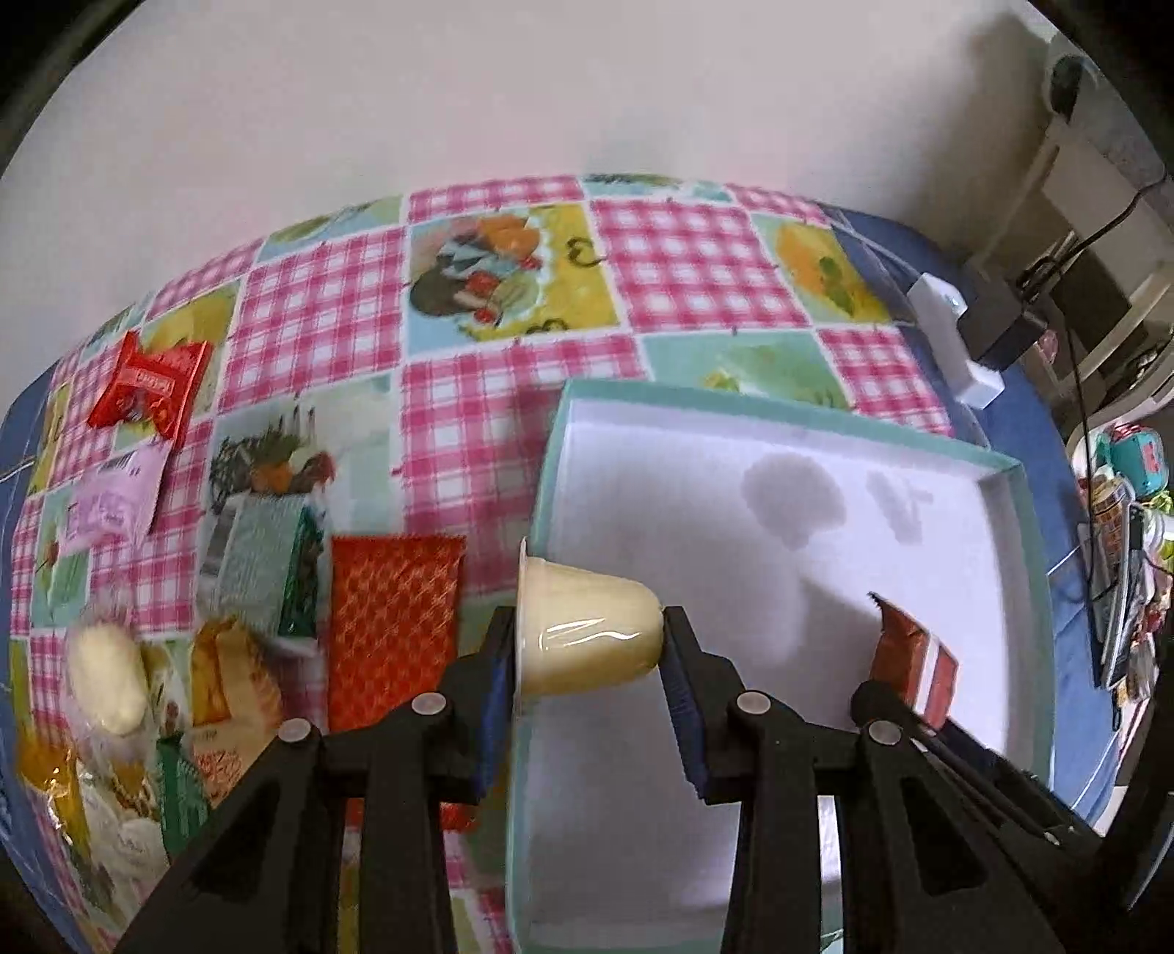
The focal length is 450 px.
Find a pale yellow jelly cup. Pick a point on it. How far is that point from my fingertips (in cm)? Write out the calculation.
Where the fingertips would meet: pixel (584, 621), depth ≈ 13.1 cm
Pale yellow jelly cup: pixel (588, 630), depth ≈ 10.5 cm
Ahead = object depth - fingertip depth = 10.5 - 13.1 = -2.6 cm
Right of the fingertips ≈ 0.1 cm
Down from the fingertips ≈ -0.4 cm
Distance = √(ahead² + right² + down²) = √((-2.6)² + 0.1² + (-0.4)²) = 2.6 cm
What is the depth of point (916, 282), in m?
0.260
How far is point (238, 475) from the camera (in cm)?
17.8
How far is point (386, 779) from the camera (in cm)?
5.7
